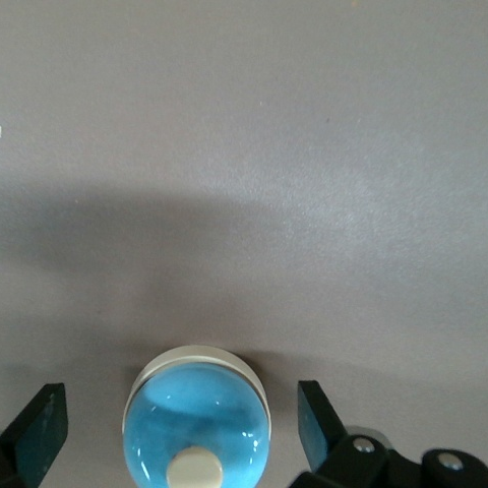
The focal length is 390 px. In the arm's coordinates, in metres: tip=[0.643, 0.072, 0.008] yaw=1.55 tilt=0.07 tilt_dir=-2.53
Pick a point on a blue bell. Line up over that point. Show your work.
Blue bell: pixel (196, 428)
Spot straight below the gripper: (181, 388)
Gap right in the image ≈ 0.008 m
Gap up in the image ≈ -0.005 m
Image right, in the arm's axes = (cos(yaw), sin(yaw)) = (cos(1.55), sin(1.55)) = (0.021, 1.000)
Image up, in the arm's axes = (-sin(yaw), cos(yaw)) = (-1.000, 0.021)
Move = gap right · image right + gap up · image up = 0.008 · (0.021, 1.000) + (-0.005) · (-1.000, 0.021) = (0.005, 0.008) m
Target = tip + move = (0.643, 0.072) + (0.005, 0.008) = (0.648, 0.080) m
Distance to move = √(0.005² + 0.008²) = 0.009 m
Lined up already (within 0.02 m)? 0.009 < 0.02, so yes
